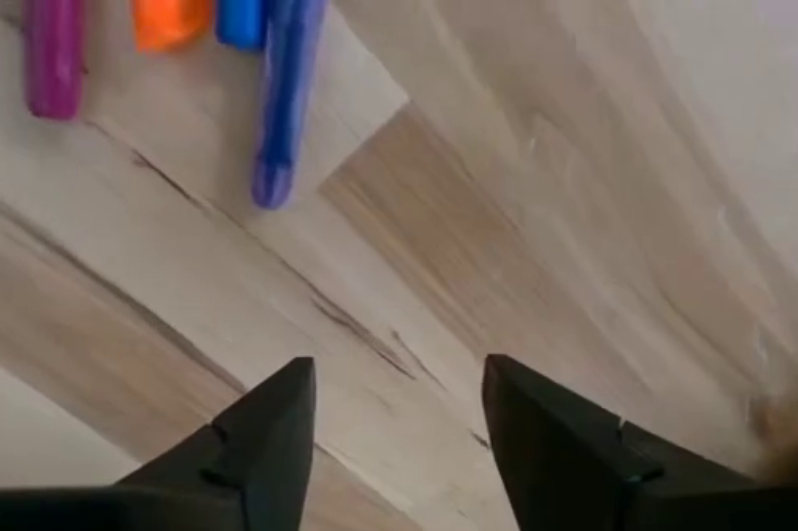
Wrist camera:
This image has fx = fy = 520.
Which border of the image, right or left, is farther from the orange marker @ (166, 32)? -> right
After a top-bottom mirror of this image, would the purple marker @ (56, 72) sit in the left or right half? -> left
Hand placement for shoving the orange marker @ (166, 32) away from the gripper: left or right side of it, from the camera's view? -> right
